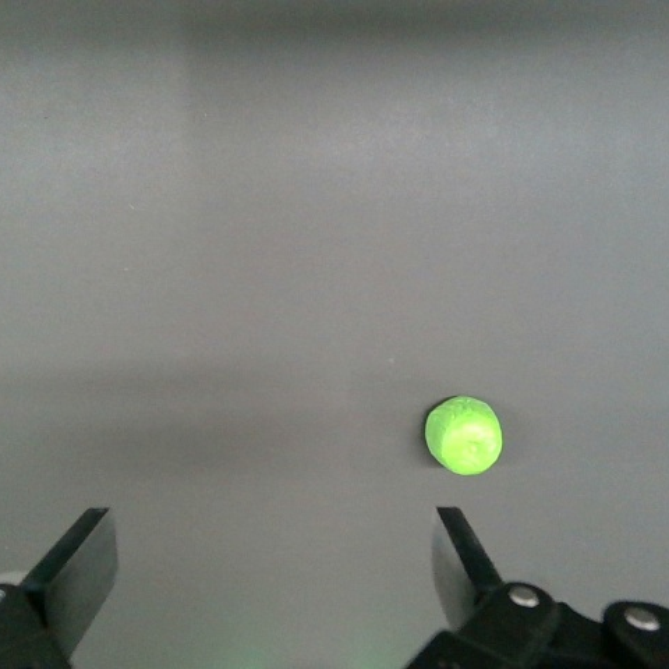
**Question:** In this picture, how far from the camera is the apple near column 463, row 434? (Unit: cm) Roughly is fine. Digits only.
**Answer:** 51

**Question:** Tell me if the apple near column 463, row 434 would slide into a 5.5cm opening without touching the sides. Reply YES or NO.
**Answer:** NO

